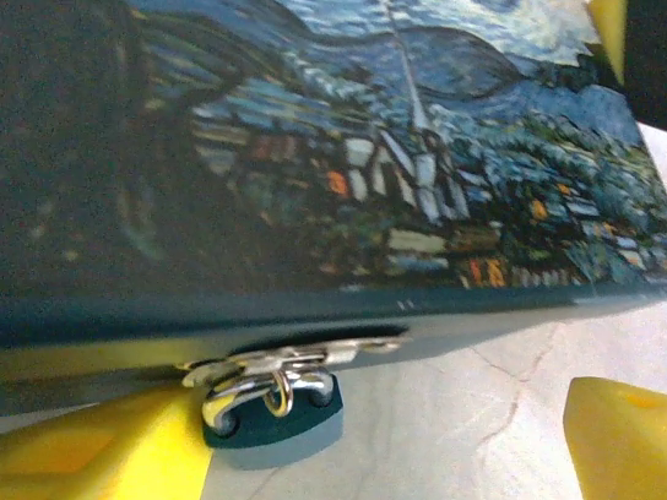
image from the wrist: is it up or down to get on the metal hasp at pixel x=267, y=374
Up.
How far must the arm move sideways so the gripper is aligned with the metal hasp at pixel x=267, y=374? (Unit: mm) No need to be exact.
19 mm left.
